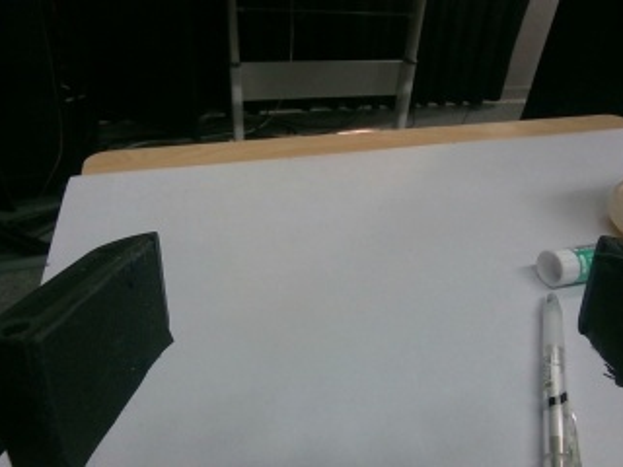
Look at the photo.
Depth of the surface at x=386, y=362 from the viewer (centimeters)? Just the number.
22.9

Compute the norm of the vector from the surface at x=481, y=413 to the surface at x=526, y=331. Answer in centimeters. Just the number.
7.2

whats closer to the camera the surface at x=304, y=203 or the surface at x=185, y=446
surface at x=185, y=446

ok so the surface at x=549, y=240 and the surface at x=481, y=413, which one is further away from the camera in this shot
surface at x=549, y=240

